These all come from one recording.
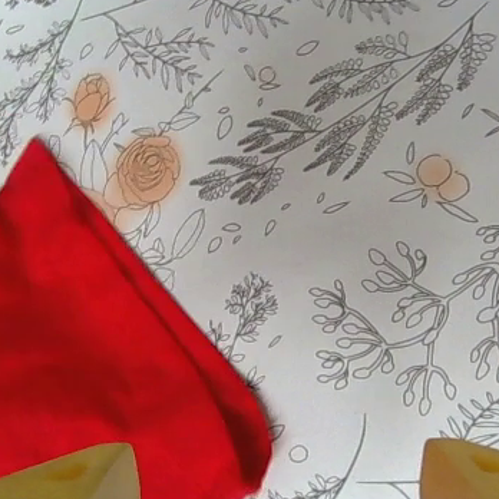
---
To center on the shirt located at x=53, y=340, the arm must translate left.
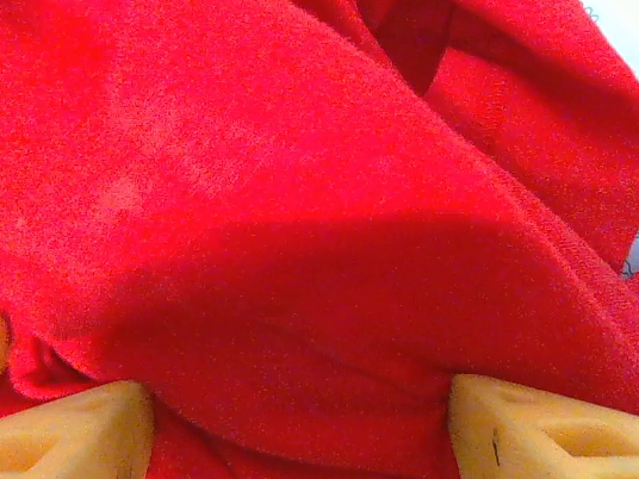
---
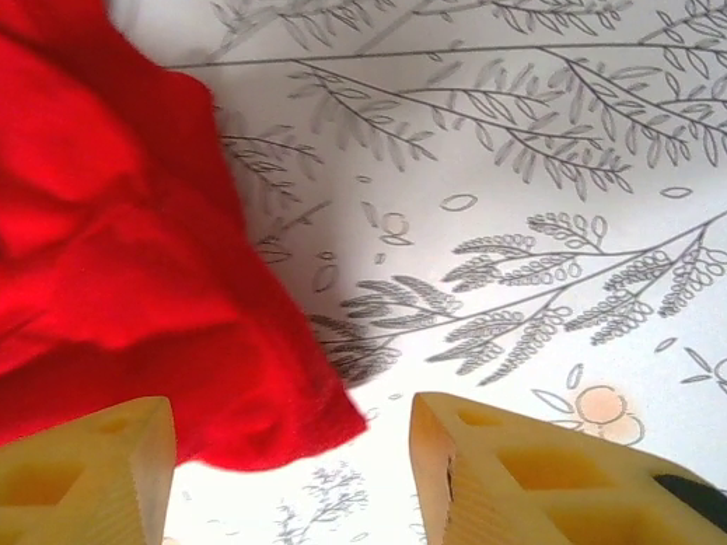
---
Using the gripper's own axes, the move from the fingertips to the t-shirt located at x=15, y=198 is 7.2 cm to the left, 1.4 cm up and 6.4 cm forward.
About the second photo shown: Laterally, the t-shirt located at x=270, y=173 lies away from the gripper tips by 0.5 cm to the left.
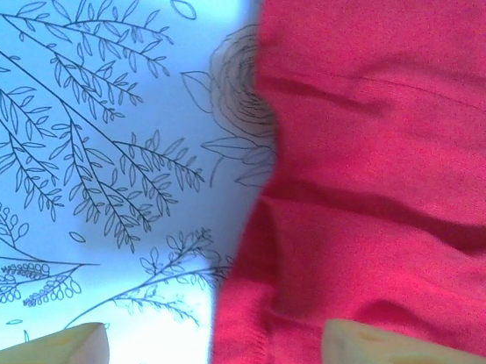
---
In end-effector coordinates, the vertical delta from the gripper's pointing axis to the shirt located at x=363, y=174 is 2.9 cm up.
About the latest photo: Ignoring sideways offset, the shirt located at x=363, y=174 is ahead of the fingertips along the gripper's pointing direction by 4.9 cm.
